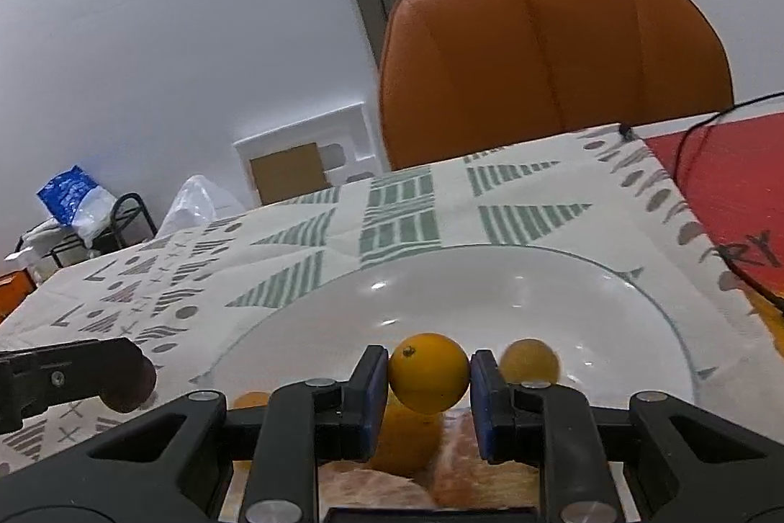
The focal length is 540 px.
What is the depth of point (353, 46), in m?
1.621
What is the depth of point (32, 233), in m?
1.704
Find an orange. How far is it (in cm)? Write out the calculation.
Location: (427, 364)
Endpoints: (428, 333), (428, 414)
Size in pixels = 414 − 333 = 81 px
Actual size ≈ 2.0 cm
Distance = focal length × actual size ÷ size in pixels = 540 × 2.0 ÷ 81 = 13.3 cm
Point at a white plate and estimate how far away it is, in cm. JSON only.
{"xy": [483, 296], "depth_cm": 26.0}
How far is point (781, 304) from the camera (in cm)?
22.0
